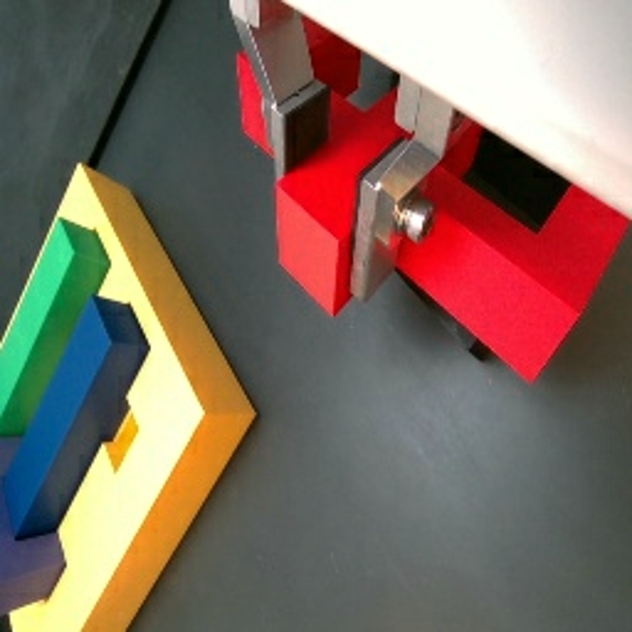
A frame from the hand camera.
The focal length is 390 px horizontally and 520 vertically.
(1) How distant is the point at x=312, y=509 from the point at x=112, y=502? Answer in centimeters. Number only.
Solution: 13.6
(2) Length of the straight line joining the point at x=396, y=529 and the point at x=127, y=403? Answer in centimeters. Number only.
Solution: 19.1
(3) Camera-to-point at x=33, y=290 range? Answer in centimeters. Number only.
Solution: 29.3
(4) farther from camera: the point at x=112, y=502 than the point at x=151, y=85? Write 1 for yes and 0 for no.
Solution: 0
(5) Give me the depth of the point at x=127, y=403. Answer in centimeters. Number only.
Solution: 27.1
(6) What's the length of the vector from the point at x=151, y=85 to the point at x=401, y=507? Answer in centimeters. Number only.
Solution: 37.4
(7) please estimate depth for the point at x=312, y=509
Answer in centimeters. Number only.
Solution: 24.3
